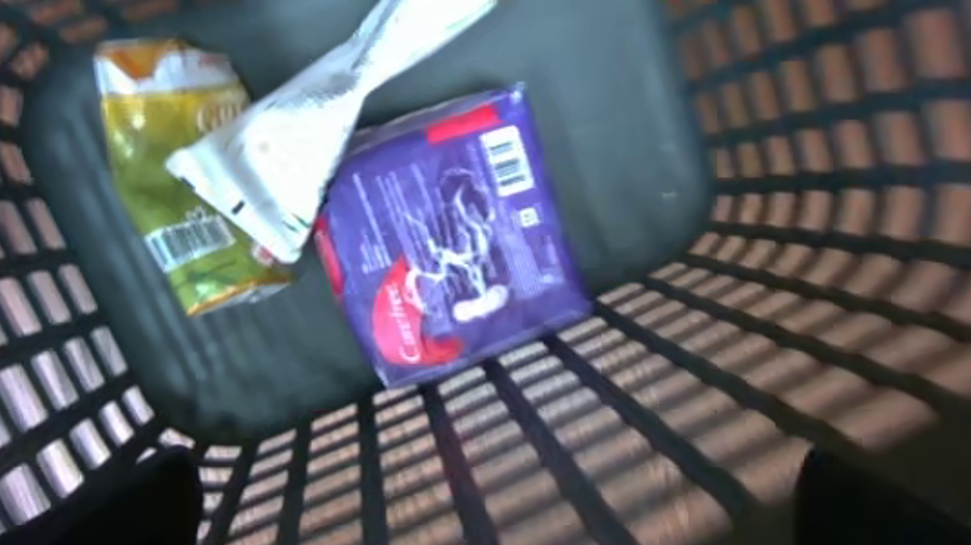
Input: If the white sachet at <258, 169> were slid straight up to the top edge of the photo, would it still be in the left half?
A) yes
B) no
Output: A)
Input: With pixel x increasing to the right, is the image centre's x minus the white sachet at <258, 169>'s x-coordinate negative or positive?
A) positive
B) negative
Output: A)
Input: If the robot kept only the left half of the image, would the pale green packet at <173, 93> still be visible?
A) yes
B) no
Output: A)
Input: If this photo were printed mirror-reversed across a two-page spread, which page would the pale green packet at <173, 93> be on, left or right?
A) right
B) left
Output: A)
